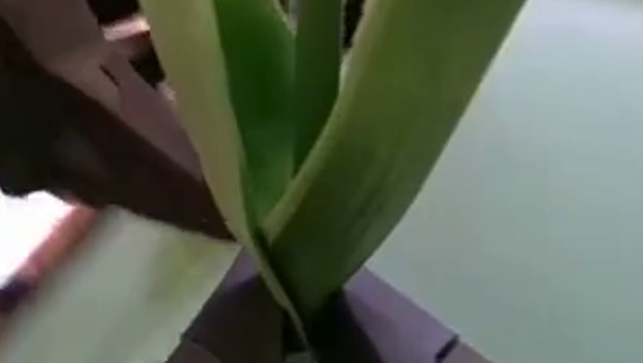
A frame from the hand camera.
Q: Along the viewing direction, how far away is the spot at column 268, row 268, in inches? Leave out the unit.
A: 3.6
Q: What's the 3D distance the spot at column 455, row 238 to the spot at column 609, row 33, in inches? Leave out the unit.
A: 6.5
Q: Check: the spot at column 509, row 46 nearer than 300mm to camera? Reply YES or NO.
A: NO.
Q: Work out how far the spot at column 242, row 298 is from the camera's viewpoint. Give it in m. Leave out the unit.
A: 0.085
